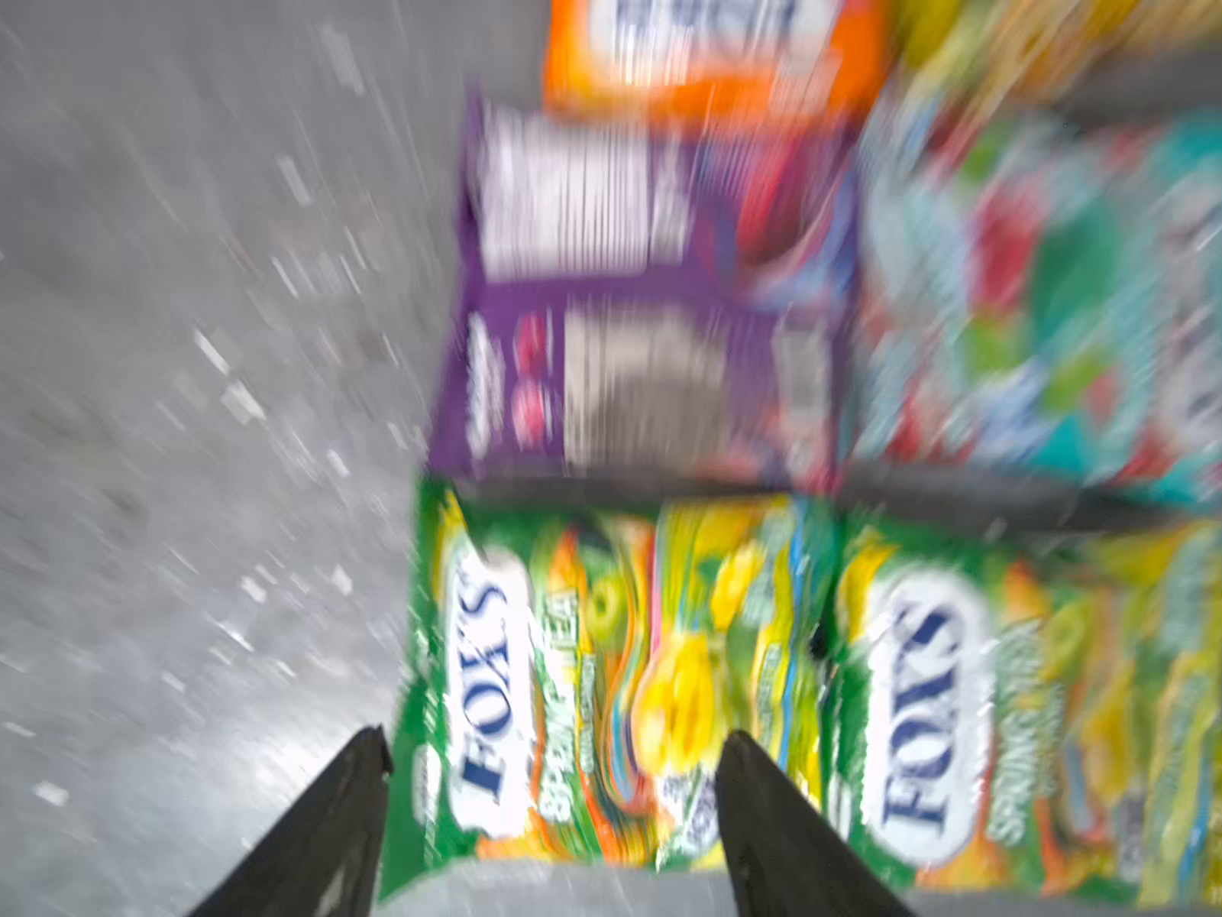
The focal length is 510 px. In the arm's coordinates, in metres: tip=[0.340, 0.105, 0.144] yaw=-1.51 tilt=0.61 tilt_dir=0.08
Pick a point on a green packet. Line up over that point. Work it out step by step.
Green packet: pixel (613, 635)
Spot straight below the gripper: (565, 658)
Gap right in the picture ≈ 0.016 m
Gap up in the picture ≈ 0.007 m
Picture right, in the arm's axes = (cos(yaw), sin(yaw)) = (cos(-1.51), sin(-1.51)) = (0.061, -0.998)
Picture up, in the arm's axes = (-sin(yaw), cos(yaw)) = (0.998, 0.061)
Move = gap right × picture right + gap up × picture up = 0.016 × (0.061, -0.998) + 0.007 × (0.998, 0.061) = (0.008, -0.016) m
Goal = tip + move = (0.340, 0.105) + (0.008, -0.016) = (0.348, 0.089) m
Length of the move = √(0.008² + (-0.016)²) = 0.018 m
Lined up before the move (within 0.02 m)? 0.018 < 0.02, so yes
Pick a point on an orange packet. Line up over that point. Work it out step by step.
Orange packet: pixel (685, 62)
Spot straight below the gripper: (565, 658)
Gap right in the picture ≈ 0.043 m
Gap up in the picture ≈ 0.200 m
Picture right, in the arm's axes = (cos(yaw), sin(yaw)) = (cos(-1.51), sin(-1.51)) = (0.061, -0.998)
Picture up, in the arm's axes = (-sin(yaw), cos(yaw)) = (0.998, 0.061)
Move = gap right × picture right + gap up × picture up = 0.043 × (0.061, -0.998) + 0.200 × (0.998, 0.061) = (0.202, -0.031) m
Goal = tip + move = (0.340, 0.105) + (0.202, -0.031) = (0.542, 0.074) m
Length of the move = √(0.202² + (-0.031)²) = 0.204 m
Lined up before the move (within 0.02 m)? 0.204 ≥ 0.02, so no
